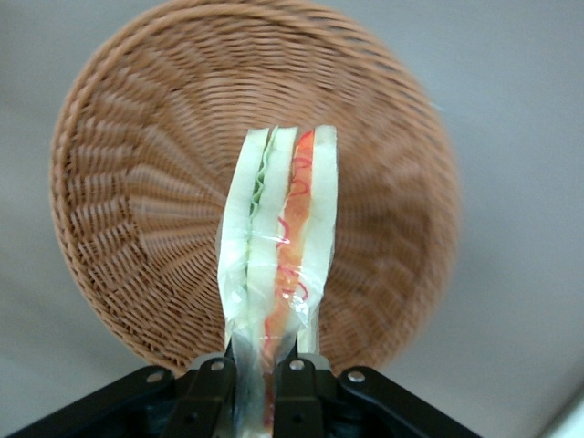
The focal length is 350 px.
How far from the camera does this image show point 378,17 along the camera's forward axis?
25.0cm

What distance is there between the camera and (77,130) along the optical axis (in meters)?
0.253

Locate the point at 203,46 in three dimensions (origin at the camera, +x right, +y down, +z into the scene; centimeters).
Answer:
(-6.2, -12.1, 24.1)

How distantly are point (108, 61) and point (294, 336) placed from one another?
0.217 metres

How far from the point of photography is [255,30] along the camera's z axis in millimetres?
224

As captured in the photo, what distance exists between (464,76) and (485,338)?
8.45 inches

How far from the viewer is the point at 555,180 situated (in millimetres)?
260

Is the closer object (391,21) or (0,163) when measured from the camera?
(391,21)

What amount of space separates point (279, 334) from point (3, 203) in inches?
13.85

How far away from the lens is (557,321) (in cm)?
28.8

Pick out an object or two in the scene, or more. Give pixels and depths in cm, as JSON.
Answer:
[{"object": "sandwich", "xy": [278, 246], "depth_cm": 14.2}, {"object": "reddish-brown wicker basket", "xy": [137, 210], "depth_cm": 30.5}]

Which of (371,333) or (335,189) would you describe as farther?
(371,333)

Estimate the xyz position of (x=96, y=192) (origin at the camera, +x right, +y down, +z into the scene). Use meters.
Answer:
(-0.159, -0.025, 0.282)

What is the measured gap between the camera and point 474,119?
0.258 meters

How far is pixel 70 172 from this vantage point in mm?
265

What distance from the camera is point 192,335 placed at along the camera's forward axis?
1.027ft

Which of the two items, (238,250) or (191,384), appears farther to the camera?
(238,250)

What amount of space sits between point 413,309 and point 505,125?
14.9 centimetres
